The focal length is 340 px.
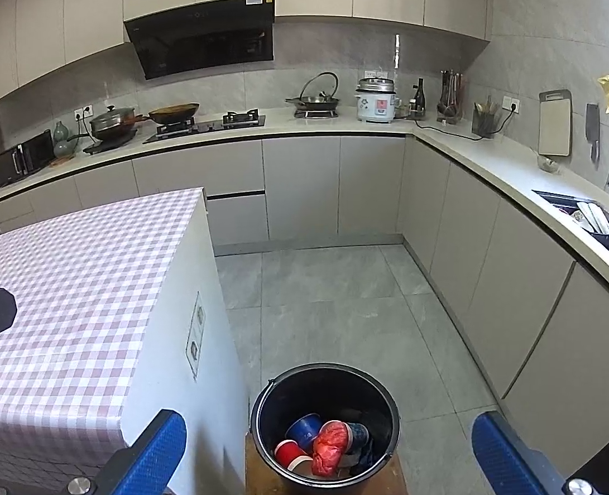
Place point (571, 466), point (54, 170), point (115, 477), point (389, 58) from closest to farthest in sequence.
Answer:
1. point (115, 477)
2. point (571, 466)
3. point (54, 170)
4. point (389, 58)

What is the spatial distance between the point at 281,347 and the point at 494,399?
0.997 meters

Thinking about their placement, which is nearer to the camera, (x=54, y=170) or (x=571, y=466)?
(x=571, y=466)

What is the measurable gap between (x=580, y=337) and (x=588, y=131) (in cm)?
104.8

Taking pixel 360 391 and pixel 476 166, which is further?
pixel 476 166

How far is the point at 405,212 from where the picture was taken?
2.107 m

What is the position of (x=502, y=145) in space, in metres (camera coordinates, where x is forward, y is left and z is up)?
(1.672, -1.096, 0.635)

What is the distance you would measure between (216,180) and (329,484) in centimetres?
180.0

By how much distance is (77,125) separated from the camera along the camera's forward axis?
2.109m

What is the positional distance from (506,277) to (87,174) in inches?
89.46

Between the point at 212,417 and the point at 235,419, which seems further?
the point at 235,419

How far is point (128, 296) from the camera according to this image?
47.4 cm

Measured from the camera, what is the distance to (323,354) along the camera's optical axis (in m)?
1.478

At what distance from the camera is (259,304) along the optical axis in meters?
1.800

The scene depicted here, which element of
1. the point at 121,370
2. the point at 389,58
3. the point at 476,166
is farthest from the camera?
the point at 389,58

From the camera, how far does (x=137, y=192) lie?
1.913m

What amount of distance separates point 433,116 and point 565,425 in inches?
87.19

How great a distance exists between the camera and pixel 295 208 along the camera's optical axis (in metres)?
2.101

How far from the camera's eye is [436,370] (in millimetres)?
1367

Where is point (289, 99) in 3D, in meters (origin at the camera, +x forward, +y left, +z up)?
(2.058, 0.107, 0.957)

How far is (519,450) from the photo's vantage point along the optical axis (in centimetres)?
6.8

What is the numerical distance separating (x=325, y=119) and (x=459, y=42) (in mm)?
1244

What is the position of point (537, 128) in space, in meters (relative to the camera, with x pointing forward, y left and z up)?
(1.485, -1.231, 0.727)
